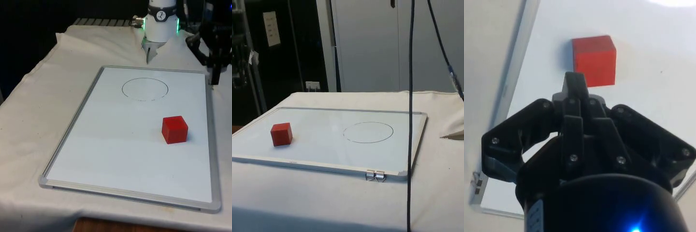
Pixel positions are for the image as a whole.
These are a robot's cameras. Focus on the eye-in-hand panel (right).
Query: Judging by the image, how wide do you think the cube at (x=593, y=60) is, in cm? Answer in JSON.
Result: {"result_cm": 5.1}
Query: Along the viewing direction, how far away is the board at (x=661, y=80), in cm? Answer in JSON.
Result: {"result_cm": 47.7}
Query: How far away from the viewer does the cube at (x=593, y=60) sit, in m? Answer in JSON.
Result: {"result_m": 0.397}
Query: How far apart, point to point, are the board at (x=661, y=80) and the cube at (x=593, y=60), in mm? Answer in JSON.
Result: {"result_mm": 140}
